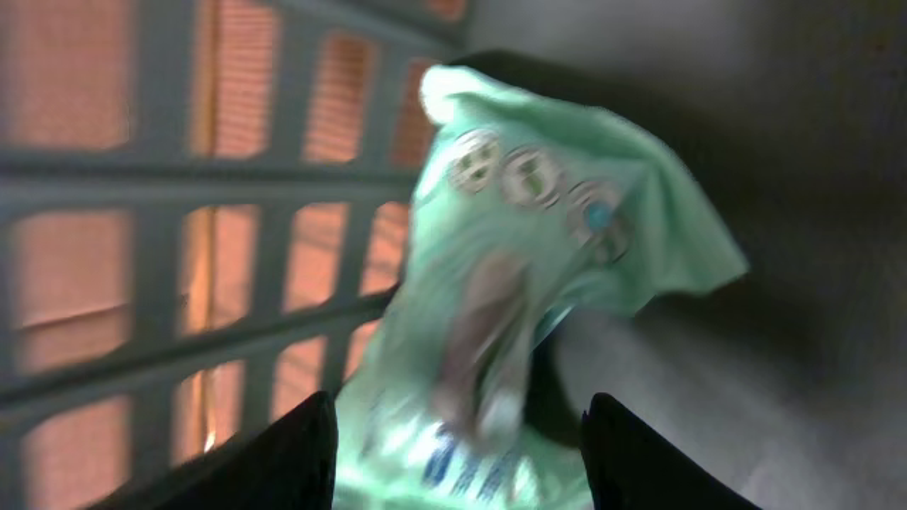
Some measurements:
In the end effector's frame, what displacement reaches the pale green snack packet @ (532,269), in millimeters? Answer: That's 17 mm to the right, 26 mm up and 18 mm forward.
